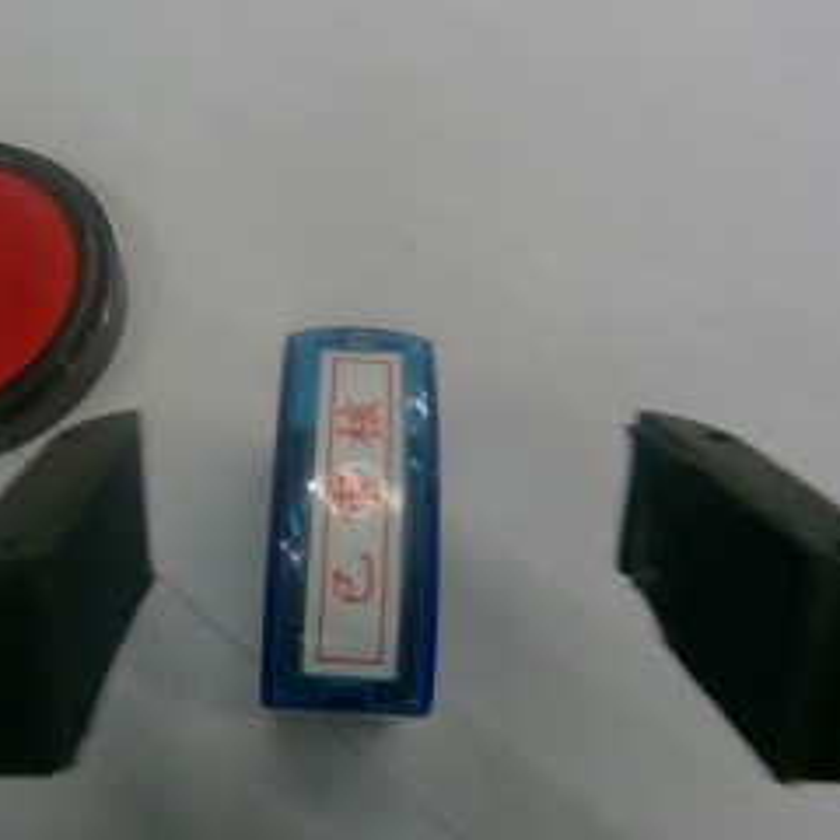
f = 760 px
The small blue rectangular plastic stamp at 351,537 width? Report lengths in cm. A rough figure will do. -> About 2 cm
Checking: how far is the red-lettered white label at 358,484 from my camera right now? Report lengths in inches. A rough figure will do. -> About 3 in
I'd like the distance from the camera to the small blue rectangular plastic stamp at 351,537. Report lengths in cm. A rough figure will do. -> About 9 cm
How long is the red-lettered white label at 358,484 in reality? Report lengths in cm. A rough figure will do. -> About 4 cm
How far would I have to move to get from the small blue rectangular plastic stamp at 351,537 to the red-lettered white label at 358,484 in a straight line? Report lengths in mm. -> About 6 mm
